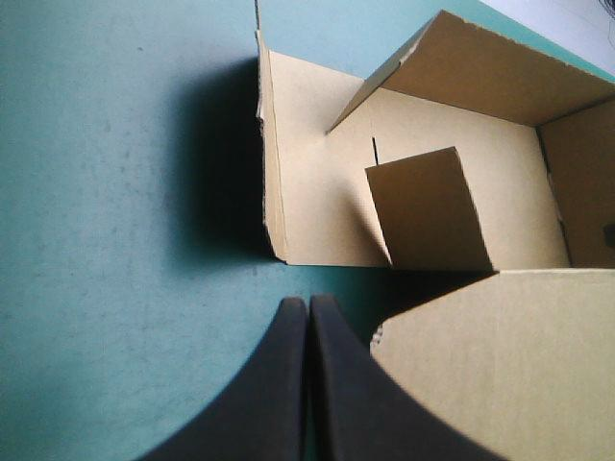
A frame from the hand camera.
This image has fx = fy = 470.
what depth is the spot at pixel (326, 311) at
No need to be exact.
The spot at pixel (326, 311) sits about 0.11 metres away.
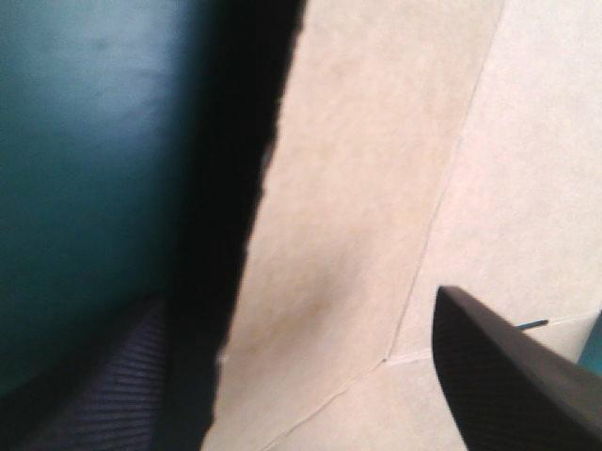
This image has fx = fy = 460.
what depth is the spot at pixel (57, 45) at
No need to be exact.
The spot at pixel (57, 45) sits about 0.10 metres away.
